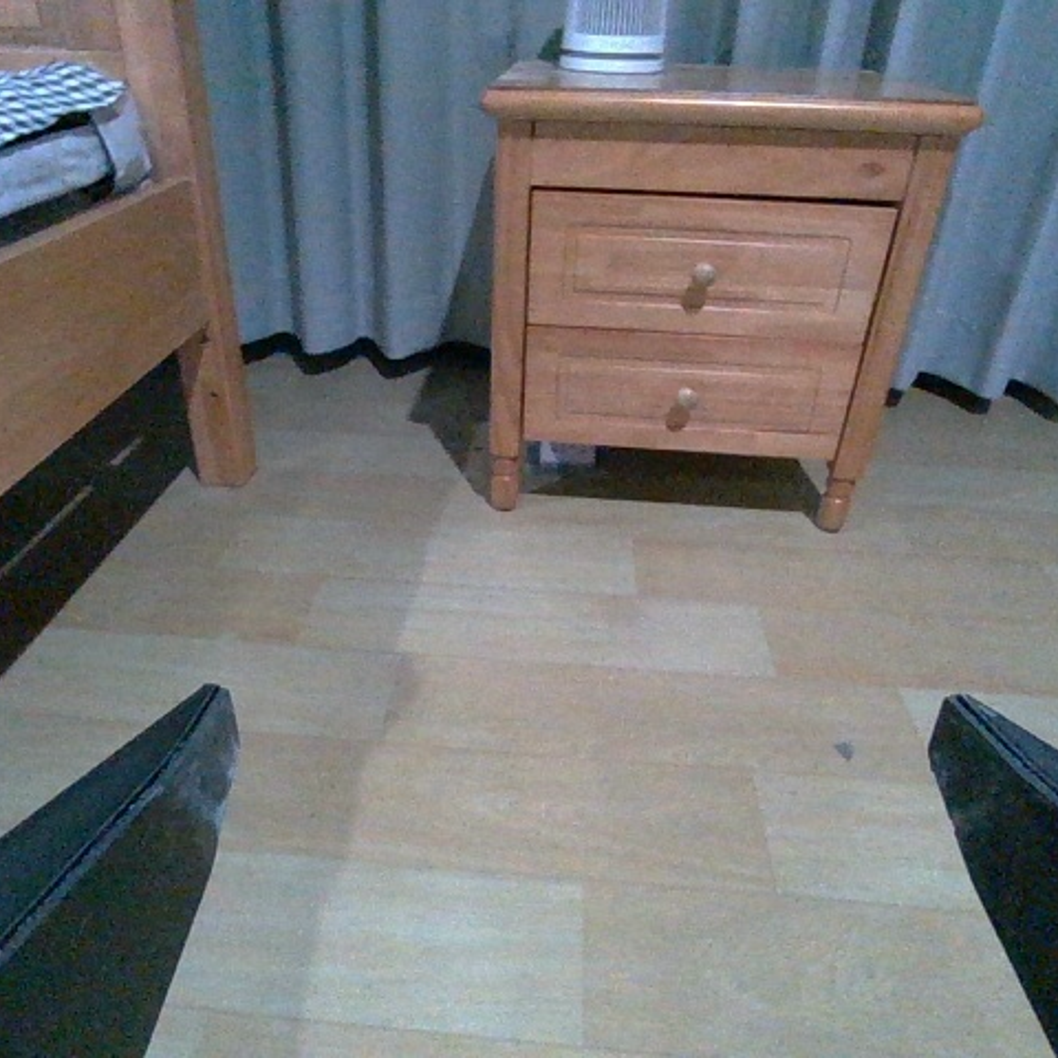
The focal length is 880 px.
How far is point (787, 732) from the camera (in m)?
0.79
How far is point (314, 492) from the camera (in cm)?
115.0
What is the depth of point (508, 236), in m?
0.92
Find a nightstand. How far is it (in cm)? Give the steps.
Pixel: (715, 230)
Opposite edges: (495, 286), (911, 304)
Span in the image = sqrt((911 - 495)^2 + (304 - 286)^2) = 416 px
Actual span: about 44.2 cm
Depth = focal length * actual span / span in the image = 880 * 44.2 / 416 = 93.5 cm
